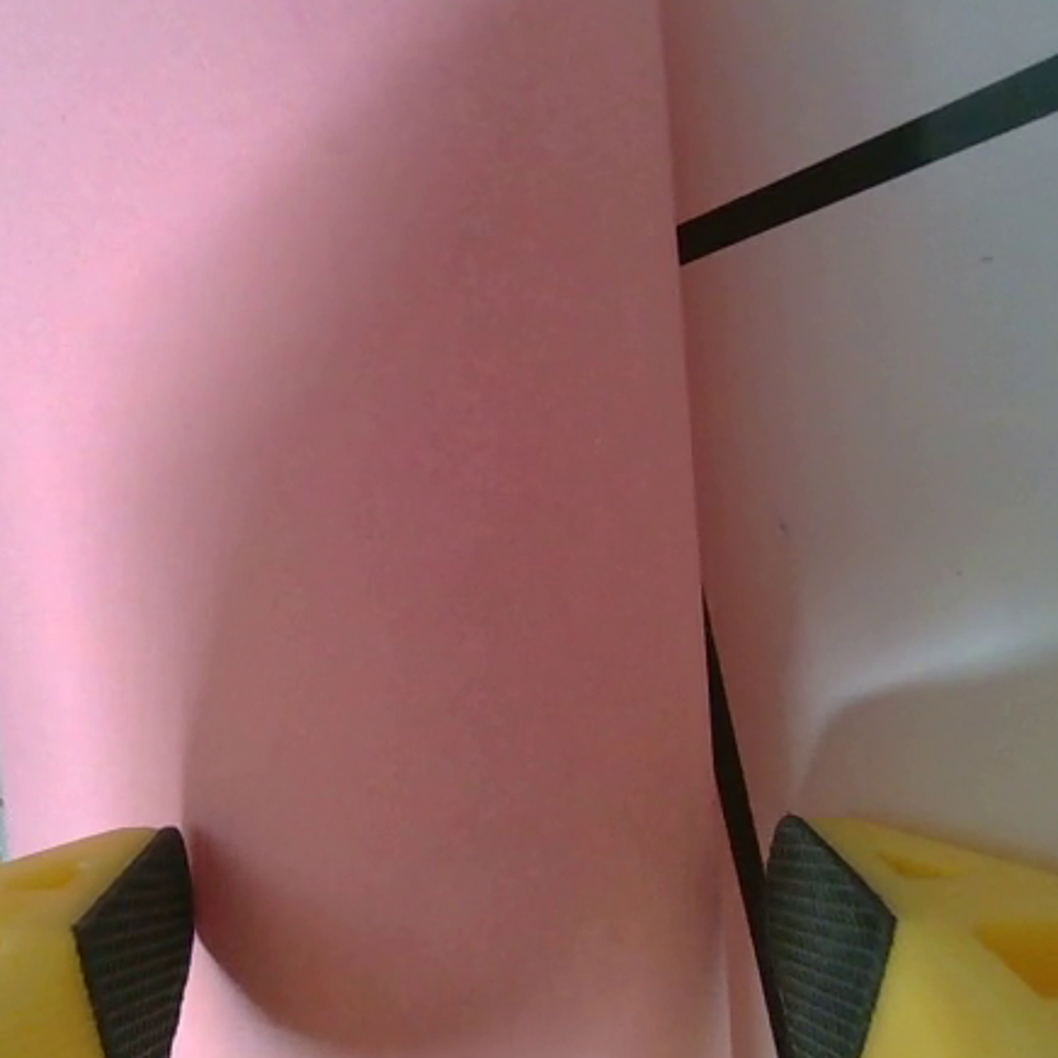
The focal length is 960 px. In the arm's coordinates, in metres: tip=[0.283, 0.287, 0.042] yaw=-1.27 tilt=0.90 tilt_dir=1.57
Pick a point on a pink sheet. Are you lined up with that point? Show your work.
Pink sheet: pixel (299, 214)
Where the gripper would land if lowered straight down: (479, 871)
Error right in the picture ≈ -0.015 m
Error up in the picture ≈ 0.062 m
Picture right, in the arm's axes = (cos(yaw), sin(yaw)) = (cos(-1.27), sin(-1.27)) = (0.296, -0.955)
Picture up, in the arm's axes = (-sin(yaw), cos(yaw)) = (0.955, 0.296)
Move = error right × picture right + error up × picture up = -0.015 × (0.296, -0.955) + 0.062 × (0.955, 0.296) = (0.055, 0.033) m
New position = tip + move = (0.283, 0.287) + (0.055, 0.033) = (0.338, 0.320) m
Distance to move = √(0.055² + 0.033²) = 0.064 m
Lined up (within 0.02 m)? 0.064 ≥ 0.02, so no
